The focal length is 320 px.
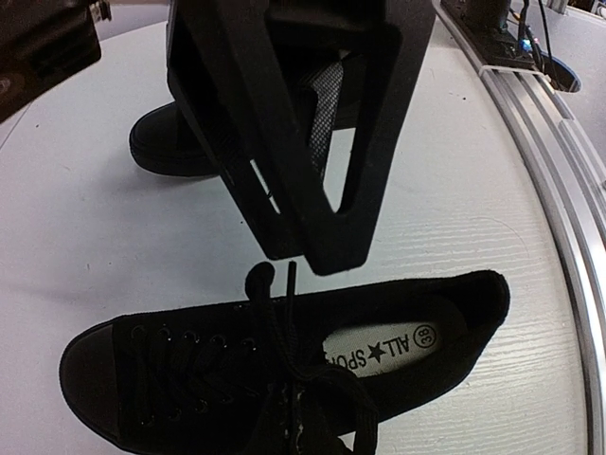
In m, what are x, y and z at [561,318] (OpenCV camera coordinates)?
(0.182, 0.067, 0.162)

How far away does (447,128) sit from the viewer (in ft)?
0.855

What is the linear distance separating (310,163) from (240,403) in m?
0.115

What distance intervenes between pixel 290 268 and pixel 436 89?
240 millimetres

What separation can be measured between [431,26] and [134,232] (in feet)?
0.812

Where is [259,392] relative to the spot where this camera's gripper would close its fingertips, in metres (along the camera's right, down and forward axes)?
(-0.015, 0.022, 0.031)

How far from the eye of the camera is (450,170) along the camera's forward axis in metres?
0.236

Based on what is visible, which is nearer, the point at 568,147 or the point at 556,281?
the point at 556,281

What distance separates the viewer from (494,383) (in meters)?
0.151

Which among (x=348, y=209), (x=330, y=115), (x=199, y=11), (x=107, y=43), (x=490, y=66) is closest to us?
(x=199, y=11)

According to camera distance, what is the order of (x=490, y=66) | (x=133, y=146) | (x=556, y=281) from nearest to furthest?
1. (x=556, y=281)
2. (x=133, y=146)
3. (x=490, y=66)

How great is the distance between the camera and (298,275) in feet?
0.679

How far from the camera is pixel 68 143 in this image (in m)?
0.329

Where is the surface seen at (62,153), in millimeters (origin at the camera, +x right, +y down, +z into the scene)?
(-286, -84, 321)

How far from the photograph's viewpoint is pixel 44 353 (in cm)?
19.2

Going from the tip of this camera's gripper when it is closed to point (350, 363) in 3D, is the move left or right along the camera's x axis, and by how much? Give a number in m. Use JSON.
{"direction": "right", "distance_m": 0.028}

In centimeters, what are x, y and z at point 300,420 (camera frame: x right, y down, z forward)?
(0.1, 4.7, 6.7)

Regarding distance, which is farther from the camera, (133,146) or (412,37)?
(133,146)

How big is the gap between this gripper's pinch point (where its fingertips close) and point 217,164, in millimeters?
75

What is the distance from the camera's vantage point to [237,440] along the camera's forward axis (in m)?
0.127

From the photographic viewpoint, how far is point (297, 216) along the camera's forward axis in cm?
7.2

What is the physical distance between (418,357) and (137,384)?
146 mm

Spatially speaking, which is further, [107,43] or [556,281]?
[107,43]

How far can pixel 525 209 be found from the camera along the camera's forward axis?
0.208m

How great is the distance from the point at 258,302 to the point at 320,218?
0.065 m

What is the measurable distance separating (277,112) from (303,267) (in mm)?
156

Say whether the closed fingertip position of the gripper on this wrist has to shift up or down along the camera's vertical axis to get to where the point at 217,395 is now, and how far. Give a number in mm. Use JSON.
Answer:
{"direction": "down", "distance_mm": 28}
